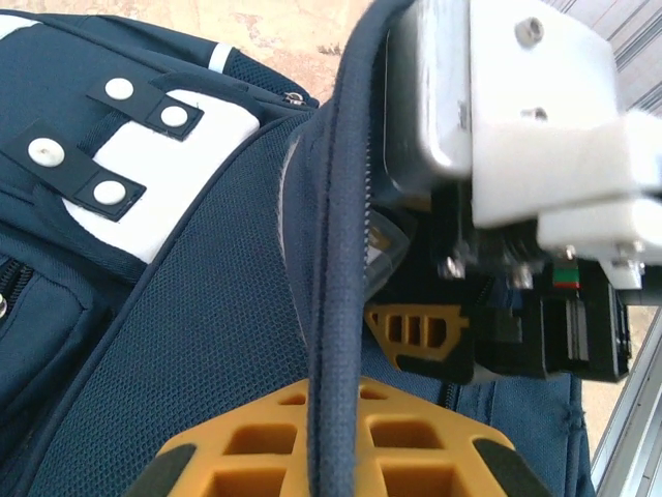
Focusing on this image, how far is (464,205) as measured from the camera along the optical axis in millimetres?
81

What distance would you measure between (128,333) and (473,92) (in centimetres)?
14.9

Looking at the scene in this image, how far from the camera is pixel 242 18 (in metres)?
0.43

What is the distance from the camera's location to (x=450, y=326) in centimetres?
14.0

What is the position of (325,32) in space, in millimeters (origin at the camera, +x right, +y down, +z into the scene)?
(-2, -245, 461)

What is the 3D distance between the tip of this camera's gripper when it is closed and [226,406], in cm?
6.8

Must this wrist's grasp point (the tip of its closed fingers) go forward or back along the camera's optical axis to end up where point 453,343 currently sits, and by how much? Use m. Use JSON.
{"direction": "forward", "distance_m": 0.044}

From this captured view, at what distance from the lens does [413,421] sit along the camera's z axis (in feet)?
0.23

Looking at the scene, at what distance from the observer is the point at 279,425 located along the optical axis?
0.233 ft

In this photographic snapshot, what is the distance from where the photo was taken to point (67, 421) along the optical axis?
0.14 meters

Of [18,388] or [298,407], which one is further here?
[18,388]

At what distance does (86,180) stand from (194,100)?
7.9cm

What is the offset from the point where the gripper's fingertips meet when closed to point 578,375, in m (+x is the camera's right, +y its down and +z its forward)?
(0.072, 0.003, 0.022)

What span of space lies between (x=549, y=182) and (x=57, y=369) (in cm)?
18.8

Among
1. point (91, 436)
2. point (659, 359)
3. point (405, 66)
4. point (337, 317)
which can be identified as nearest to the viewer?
point (337, 317)

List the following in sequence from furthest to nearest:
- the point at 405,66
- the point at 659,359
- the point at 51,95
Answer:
the point at 659,359 → the point at 51,95 → the point at 405,66

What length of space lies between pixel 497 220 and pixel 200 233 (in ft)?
0.47

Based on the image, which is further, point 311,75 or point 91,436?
point 311,75

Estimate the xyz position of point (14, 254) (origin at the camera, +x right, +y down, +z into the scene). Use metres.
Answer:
(-0.139, 0.004, 0.178)

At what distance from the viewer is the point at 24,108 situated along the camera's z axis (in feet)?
0.68

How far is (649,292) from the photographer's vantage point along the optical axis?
116 millimetres

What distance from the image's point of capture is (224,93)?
0.25m

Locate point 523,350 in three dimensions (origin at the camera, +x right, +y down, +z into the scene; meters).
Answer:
(0.058, 0.031, 0.119)

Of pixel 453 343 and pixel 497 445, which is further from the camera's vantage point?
pixel 453 343

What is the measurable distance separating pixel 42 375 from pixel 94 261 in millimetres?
52

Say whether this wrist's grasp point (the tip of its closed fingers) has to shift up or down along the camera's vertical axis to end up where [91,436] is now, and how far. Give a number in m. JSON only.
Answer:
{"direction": "down", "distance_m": 0.030}

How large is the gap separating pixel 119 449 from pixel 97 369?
0.03 m
